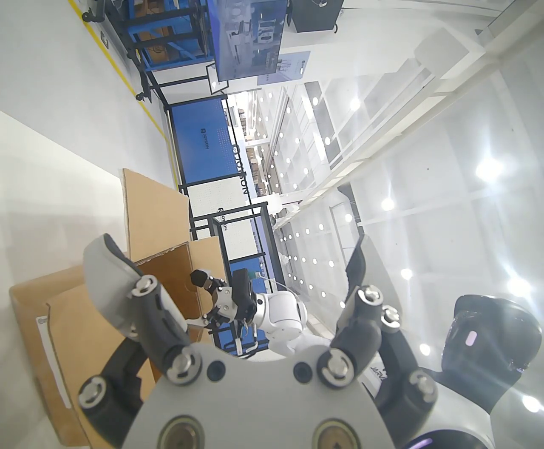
**Which one is closer up, the point at (x=389, y=54) or the point at (x=254, y=158)?**
point at (x=389, y=54)

**How far does the point at (x=433, y=173) lie from the point of view of this shot? (Unit: metres) Just the number.**
3.81

**Let me know the depth of the point at (x=452, y=205). (Unit: metres) Just the number.**
3.59

**Looking at this photo, what's the depth of the point at (x=470, y=284)? (Unit: metres) Just the number.**
3.37

**how far apart the point at (x=389, y=54) and the point at (x=220, y=194)
(Unit: metres) Just the number.**
3.80

**Judging from the image, how far is the point at (x=254, y=158) from the point at (x=433, y=173)? (Unit: metres) Just the number.**
4.20

**What's the depth of the point at (x=481, y=208) in this frame? (Unit: metres) Just the number.**
3.26

